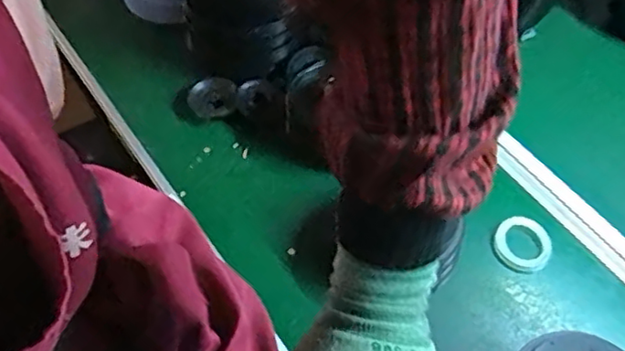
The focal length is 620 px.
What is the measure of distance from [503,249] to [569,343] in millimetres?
143

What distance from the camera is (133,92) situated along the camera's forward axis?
28.24 inches

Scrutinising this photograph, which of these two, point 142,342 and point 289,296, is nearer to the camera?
point 142,342

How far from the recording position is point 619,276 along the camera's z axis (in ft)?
2.040

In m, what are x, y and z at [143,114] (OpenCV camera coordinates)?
(-0.192, -0.069, 0.708)

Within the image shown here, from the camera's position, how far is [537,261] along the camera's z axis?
0.621 meters

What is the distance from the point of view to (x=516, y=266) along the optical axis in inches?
24.38

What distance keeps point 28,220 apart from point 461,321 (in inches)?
18.42

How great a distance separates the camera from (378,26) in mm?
277

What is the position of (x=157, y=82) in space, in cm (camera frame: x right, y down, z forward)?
(-18.2, -10.9, 73.0)

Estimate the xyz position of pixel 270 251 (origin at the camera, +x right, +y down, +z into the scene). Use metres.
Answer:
(-0.042, 0.077, 0.628)

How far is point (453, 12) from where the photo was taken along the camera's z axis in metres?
0.269

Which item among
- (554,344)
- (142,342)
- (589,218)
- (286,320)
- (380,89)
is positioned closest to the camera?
(380,89)

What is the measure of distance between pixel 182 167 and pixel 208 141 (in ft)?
0.144

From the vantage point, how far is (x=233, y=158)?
0.689 m

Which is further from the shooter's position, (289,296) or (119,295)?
(289,296)

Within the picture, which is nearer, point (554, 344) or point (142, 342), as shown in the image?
point (142, 342)

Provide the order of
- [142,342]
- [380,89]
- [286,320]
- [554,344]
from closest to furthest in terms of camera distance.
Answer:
[380,89], [142,342], [554,344], [286,320]

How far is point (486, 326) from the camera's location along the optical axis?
58.7 cm

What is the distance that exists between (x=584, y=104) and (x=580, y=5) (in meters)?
0.220

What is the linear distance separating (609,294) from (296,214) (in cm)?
32.0

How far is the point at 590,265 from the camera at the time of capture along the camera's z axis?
627 millimetres

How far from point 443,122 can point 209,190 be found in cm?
41.6
